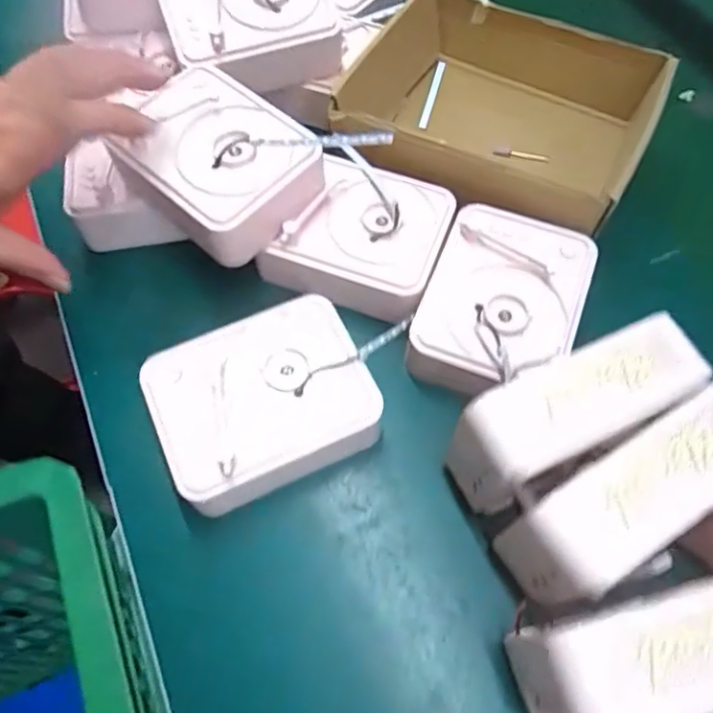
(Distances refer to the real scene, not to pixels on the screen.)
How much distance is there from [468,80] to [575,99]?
9.8 centimetres

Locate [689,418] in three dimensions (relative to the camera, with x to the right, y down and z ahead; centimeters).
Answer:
(15.9, 2.9, 28.2)

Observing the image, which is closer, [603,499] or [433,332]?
[603,499]

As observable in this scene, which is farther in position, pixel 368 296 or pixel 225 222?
pixel 368 296

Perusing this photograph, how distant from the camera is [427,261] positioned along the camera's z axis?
39.4 cm

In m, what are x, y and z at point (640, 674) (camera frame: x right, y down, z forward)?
(0.113, 0.126, 0.235)

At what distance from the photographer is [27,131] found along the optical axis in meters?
0.314

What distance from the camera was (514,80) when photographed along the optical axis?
525 mm

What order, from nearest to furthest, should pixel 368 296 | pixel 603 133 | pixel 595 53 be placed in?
pixel 368 296, pixel 595 53, pixel 603 133

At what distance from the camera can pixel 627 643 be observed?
23.9 centimetres

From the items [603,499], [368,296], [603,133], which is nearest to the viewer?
[603,499]

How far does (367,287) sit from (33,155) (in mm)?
206

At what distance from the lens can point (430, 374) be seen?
1.299 feet

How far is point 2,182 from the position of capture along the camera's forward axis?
1.037 feet

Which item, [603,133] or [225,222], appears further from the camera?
[603,133]

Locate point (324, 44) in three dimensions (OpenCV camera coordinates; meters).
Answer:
(-0.025, -0.242, 0.458)

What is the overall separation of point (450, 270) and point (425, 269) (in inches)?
0.67

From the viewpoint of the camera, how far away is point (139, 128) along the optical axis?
1.071 feet

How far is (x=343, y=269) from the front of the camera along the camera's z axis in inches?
15.39

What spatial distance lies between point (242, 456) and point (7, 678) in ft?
1.412

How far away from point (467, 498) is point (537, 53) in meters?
0.377

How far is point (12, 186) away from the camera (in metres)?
0.319

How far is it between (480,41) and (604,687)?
488 mm
